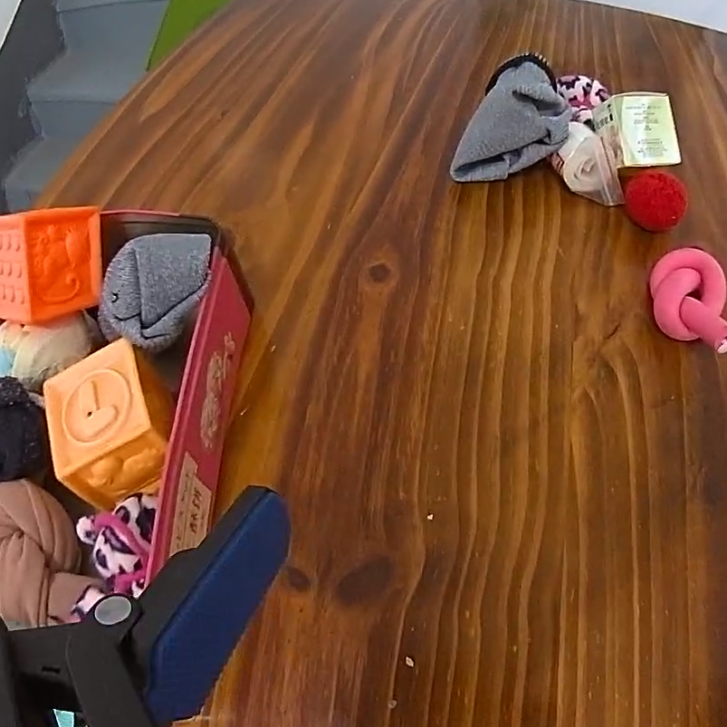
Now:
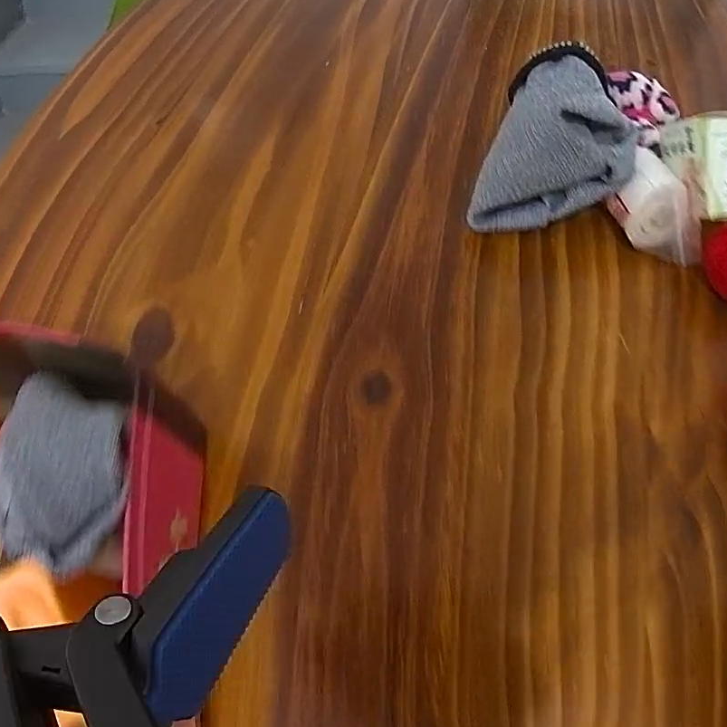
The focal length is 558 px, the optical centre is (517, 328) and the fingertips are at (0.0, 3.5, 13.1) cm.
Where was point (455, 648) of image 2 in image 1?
[421, 437]
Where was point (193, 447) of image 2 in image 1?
[245, 302]
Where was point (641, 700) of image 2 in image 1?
[566, 499]
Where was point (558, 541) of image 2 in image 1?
[503, 370]
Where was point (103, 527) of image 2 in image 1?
[186, 309]
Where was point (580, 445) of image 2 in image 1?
[524, 311]
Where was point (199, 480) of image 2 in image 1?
[246, 327]
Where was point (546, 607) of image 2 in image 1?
[491, 411]
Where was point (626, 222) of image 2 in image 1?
[563, 171]
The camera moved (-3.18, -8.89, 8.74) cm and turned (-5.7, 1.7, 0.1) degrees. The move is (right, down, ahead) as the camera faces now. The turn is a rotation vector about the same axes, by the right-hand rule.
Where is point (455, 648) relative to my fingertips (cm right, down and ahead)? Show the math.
Same point in image 1: (421, 437)
Lens distortion: too large to triangulate
Depth by eye ≈ 17.9 cm
Right of the camera ≈ -2.2 cm
Down from the camera ≈ 11.7 cm
From the fingertips = (right, down, depth) - fingertips = (-2.2, 11.7, 17.9) - (0.0, 3.5, 13.1) = (-2.2, 8.2, 4.8) cm
Between the fingers? no
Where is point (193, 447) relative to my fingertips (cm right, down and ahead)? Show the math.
Same point in image 1: (245, 302)
Lens distortion: too large to triangulate
Depth by eye ≈ 18.5 cm
Right of the camera ≈ -12.5 cm
Down from the camera ≈ 4.6 cm
From the fingertips = (right, down, depth) - fingertips = (-12.5, 4.6, 18.5) - (0.0, 3.5, 13.1) = (-12.5, 1.1, 5.4) cm
Between the fingers? no
